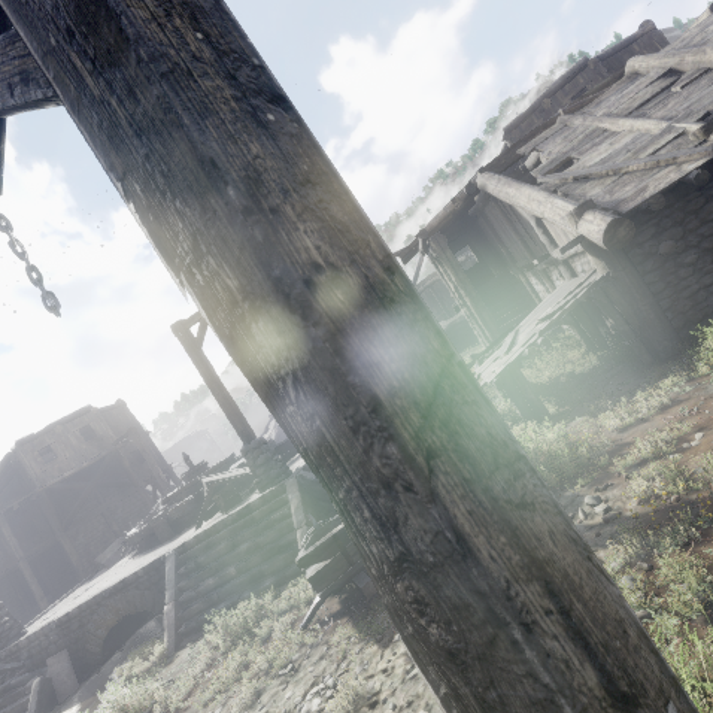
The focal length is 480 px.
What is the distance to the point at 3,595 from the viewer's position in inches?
1116

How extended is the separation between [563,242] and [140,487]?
96.2ft

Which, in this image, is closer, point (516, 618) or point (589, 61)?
point (516, 618)

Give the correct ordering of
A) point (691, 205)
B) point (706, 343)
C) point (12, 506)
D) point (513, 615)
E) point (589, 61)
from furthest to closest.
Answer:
1. point (12, 506)
2. point (589, 61)
3. point (691, 205)
4. point (706, 343)
5. point (513, 615)

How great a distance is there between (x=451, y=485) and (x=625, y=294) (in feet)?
32.7

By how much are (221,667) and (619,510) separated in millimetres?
6592

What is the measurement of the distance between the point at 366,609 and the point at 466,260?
3193cm

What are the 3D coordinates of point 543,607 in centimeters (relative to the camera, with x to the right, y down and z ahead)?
(30, 40, 80)

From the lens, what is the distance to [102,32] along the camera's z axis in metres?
0.77

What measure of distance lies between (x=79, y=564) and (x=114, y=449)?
672 centimetres

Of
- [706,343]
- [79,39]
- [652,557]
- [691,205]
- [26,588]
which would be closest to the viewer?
[79,39]

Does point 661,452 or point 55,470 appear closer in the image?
point 661,452

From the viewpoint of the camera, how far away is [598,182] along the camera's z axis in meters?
10.2

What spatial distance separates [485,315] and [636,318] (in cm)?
550

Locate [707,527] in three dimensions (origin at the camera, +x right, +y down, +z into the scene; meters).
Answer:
(3.23, 1.58, 4.73)

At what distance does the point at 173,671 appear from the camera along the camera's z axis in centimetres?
888

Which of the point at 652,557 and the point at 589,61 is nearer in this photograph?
the point at 652,557

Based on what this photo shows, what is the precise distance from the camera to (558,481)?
7.07 meters

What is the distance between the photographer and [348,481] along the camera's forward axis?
84 cm

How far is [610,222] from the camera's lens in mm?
8636

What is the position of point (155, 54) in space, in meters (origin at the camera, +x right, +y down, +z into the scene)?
(-0.33, -0.50, 0.76)

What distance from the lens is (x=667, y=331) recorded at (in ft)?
30.3

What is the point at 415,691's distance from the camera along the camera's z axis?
16.0 feet
